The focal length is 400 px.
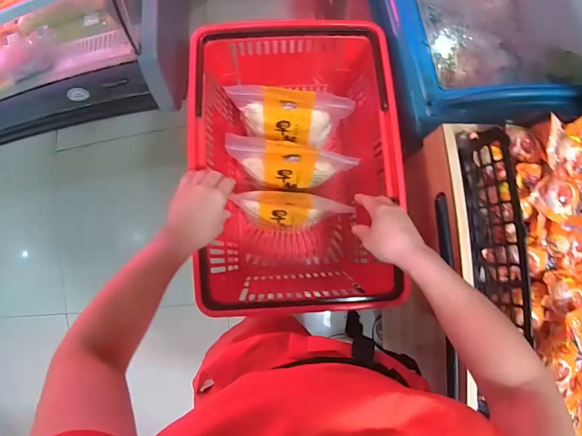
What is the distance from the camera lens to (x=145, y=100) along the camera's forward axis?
73.9 cm

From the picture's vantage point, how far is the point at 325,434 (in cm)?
20.3

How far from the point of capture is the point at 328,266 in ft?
2.62

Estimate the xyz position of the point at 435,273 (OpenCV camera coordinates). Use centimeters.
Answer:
(15.2, 5.6, 40.0)

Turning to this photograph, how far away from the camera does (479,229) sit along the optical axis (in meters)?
0.49

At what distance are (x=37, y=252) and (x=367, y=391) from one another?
1.29m

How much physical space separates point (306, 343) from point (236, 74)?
1.689 ft

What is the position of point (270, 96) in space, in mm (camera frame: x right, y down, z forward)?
(-32, -193, 615)

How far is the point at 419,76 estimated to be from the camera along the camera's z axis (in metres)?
0.61

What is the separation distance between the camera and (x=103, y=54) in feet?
2.12

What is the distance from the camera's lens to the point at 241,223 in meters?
0.81

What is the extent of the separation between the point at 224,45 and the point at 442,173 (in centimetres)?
41.1

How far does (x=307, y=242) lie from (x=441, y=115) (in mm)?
363

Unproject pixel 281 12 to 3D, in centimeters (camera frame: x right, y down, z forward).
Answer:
(-3.2, -73.1, 128.5)

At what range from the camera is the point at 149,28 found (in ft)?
2.08

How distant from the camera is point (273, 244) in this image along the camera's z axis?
804 mm
